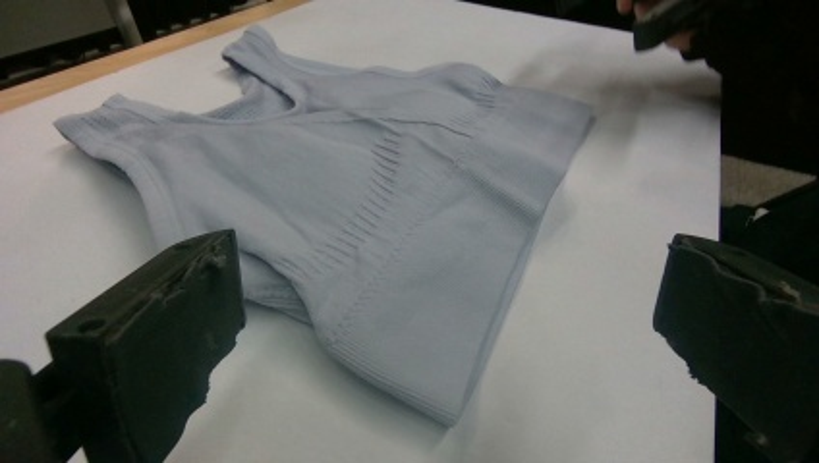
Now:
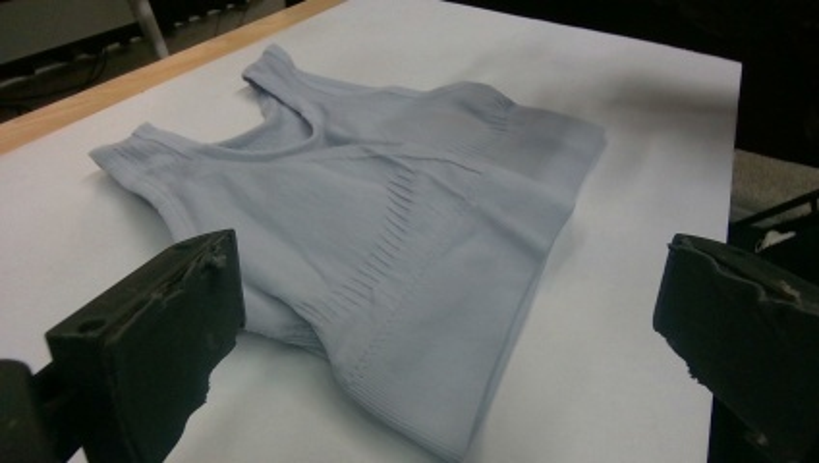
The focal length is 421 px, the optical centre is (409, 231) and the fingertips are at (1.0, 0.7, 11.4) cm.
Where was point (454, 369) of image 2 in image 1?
[445, 329]
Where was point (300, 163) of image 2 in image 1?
[280, 125]
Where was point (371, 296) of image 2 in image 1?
[356, 254]
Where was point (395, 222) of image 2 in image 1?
[380, 184]
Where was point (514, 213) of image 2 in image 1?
[506, 176]
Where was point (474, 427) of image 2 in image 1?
[468, 387]
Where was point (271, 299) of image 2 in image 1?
[247, 257]
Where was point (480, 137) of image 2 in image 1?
[467, 112]
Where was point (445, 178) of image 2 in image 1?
[433, 141]
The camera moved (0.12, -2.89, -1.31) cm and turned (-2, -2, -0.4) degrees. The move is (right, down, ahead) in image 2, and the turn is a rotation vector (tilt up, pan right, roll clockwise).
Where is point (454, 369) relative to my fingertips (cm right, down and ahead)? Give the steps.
In image 1: (445, 329)
Lens distortion: small
Without the rotation = (445, 329) rotated by (2, 2, 0.4) degrees = (459, 314)
Shift in y = 314 − 369 = -55 px
Pixels from centre = 314 − 231 = 83 px
Depth = (focal length × move down − pixels from centre × move ahead) / shift = (421 × (-2.89) − 83 × (-1.31)) / (-55) = (-1216.69 − (-108.73)) / (-55) = -1107.96 / (-55) = 20.1 cm
Right of the camera = (x − centre x) × depth / focal length = (454 − 409) × 20.1 / 421 = 2.1 cm
Down from the camera = (y − centre y) × depth / focal length = (369 − 231) × 20.1 / 421 = 6.6 cm
From the fingertips = (right, down, depth) − fingertips = (2.1, 6.6, 20.1) − (1.0, 0.7, 11.4) = (1.1, 5.9, 8.7) cm
Between the fingers? no
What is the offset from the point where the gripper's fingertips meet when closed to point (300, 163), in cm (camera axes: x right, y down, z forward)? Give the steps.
In image 1: (280, 125)
Lens distortion: small
Without the rotation = (280, 125) rotated by (2, 2, 0.4) degrees = (296, 110)
Shift in y = 110 − 163 = -53 px
Pixels from centre = 110 − 231 = -121 px
Depth = (focal length × move down − pixels from centre × move ahead) / shift = (421 × (-2.89) − (-121) × (-1.31)) / (-53) = (-1216.69 − 158.51) / (-53) = -1375.2 / (-53) = 25.9 cm
Right of the camera = (x − centre x) × depth / focal length = (300 − 409) × 25.9 / 421 = -6.7 cm
Down from the camera = (y − centre y) × depth / focal length = (163 − 231) × 25.9 / 421 = -4.2 cm
From the fingertips = (right, down, depth) − fingertips = (-6.7, -4.2, 25.9) − (1.0, 0.7, 11.4) = (-7.7, -4.9, 14.5) cm
Between the fingers? no
